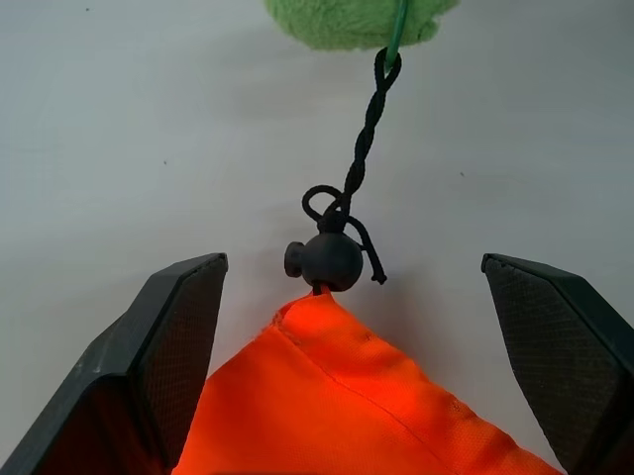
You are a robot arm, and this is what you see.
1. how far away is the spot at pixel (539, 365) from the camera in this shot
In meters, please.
0.080 m.
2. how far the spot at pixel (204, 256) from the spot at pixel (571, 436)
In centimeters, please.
8.6 cm.
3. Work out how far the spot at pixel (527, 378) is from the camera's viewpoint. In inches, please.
3.4 in.
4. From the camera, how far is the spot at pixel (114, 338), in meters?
0.062 m.
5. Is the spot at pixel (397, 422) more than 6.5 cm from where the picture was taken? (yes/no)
Yes.
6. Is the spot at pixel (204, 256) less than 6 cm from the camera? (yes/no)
No.
